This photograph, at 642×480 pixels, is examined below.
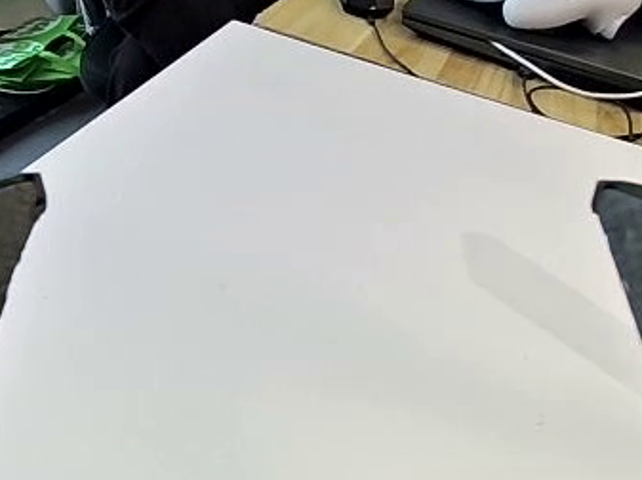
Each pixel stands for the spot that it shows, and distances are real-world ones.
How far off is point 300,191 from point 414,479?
0.590 feet

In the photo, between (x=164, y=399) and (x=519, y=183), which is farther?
(x=519, y=183)

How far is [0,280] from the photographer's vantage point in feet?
0.269

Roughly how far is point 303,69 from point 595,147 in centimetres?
24.0

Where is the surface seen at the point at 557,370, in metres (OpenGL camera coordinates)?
(0.114, -0.062, -0.287)

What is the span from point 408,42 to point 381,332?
36.1cm

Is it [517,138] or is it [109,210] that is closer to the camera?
[109,210]

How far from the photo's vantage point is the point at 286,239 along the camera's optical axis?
32.6 cm

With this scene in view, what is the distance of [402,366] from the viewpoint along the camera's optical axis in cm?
27.6

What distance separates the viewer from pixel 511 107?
0.468 metres

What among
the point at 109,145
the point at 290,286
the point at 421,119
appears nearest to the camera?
the point at 290,286

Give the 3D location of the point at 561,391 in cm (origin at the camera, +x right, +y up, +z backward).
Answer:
(11.2, -7.0, -27.8)

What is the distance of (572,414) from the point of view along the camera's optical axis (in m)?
0.270

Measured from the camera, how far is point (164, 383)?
0.836 ft

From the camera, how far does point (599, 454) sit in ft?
0.847

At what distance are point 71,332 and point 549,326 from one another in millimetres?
234

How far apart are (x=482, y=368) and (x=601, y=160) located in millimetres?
232

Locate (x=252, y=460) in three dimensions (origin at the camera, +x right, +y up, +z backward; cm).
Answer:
(-2.7, -8.5, -23.7)

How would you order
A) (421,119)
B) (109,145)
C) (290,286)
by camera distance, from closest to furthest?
(290,286) < (109,145) < (421,119)

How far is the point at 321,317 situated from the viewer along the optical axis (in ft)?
0.952

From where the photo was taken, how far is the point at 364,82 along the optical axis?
468 mm

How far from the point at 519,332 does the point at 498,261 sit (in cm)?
4.9

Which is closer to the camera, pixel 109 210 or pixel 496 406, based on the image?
pixel 496 406
